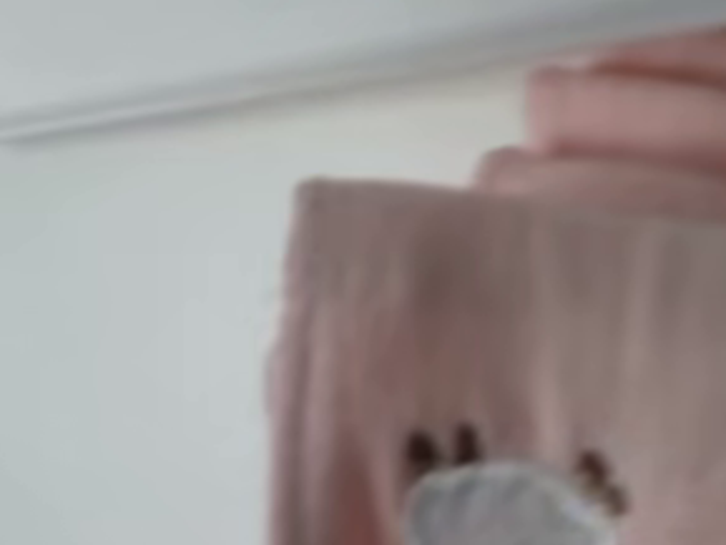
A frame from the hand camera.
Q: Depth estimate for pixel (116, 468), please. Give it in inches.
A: 13.2in.
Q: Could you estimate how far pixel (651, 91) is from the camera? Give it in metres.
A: Maybe 0.206m.
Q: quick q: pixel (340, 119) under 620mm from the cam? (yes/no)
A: Yes
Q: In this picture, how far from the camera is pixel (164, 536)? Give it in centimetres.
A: 31.9cm.
